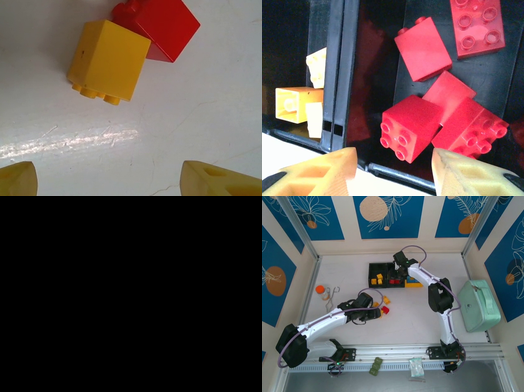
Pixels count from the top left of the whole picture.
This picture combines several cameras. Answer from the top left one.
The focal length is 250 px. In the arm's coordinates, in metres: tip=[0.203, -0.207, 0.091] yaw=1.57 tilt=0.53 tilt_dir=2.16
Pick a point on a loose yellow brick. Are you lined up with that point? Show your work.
Loose yellow brick: pixel (108, 61)
Going straight down, the gripper lands at: (57, 119)
Offset right in the picture: about 0.022 m
Offset up in the picture: about 0.040 m
Picture right, in the arm's axes = (cos(yaw), sin(yaw)) = (cos(1.57), sin(1.57)) = (0.001, 1.000)
Picture up, in the arm's axes = (-sin(yaw), cos(yaw)) = (-1.000, 0.001)
Move = offset right * picture right + offset up * picture up = 0.022 * (0.001, 1.000) + 0.040 * (-1.000, 0.001) = (-0.040, 0.022) m
Goal = tip + move = (0.203, -0.207) + (-0.040, 0.022) = (0.163, -0.185) m
Length of the move = sqrt((-0.040)^2 + 0.022^2) = 0.046 m
Lined up (within 0.02 m)? 0.046 >= 0.02, so no
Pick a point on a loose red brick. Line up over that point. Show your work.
Loose red brick: pixel (157, 20)
Going straight down, the gripper lands at: (57, 119)
Offset right in the picture: about 0.053 m
Offset up in the picture: about 0.062 m
Picture right, in the arm's axes = (cos(yaw), sin(yaw)) = (cos(1.57), sin(1.57)) = (0.001, 1.000)
Picture up, in the arm's axes = (-sin(yaw), cos(yaw)) = (-1.000, 0.001)
Move = offset right * picture right + offset up * picture up = 0.053 * (0.001, 1.000) + 0.062 * (-1.000, 0.001) = (-0.062, 0.053) m
Goal = tip + move = (0.203, -0.207) + (-0.062, 0.053) = (0.141, -0.154) m
Length of the move = sqrt((-0.062)^2 + 0.053^2) = 0.082 m
Lined up already (within 0.02 m)? 0.082 >= 0.02, so no
